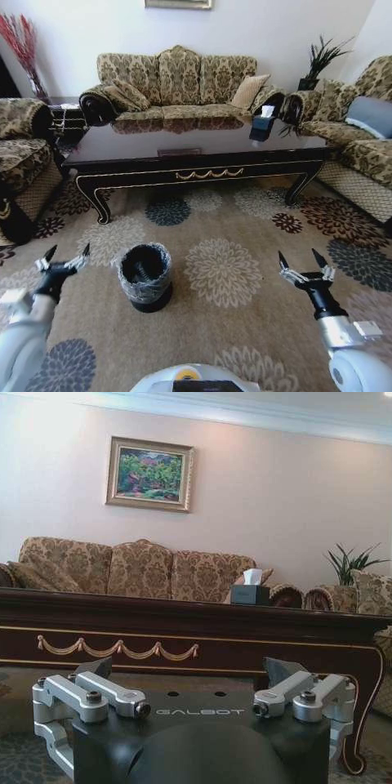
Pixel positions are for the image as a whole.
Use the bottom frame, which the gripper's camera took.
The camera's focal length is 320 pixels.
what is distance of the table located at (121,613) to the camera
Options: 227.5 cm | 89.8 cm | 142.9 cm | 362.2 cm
89.8 cm
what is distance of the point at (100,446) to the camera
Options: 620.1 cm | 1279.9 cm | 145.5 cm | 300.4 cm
300.4 cm
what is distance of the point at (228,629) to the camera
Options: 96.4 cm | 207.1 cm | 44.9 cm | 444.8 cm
96.4 cm
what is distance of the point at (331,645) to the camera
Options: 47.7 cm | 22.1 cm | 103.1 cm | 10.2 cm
103.1 cm
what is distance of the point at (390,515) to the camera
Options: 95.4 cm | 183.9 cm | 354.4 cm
354.4 cm
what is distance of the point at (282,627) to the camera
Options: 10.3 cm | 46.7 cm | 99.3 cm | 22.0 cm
99.3 cm
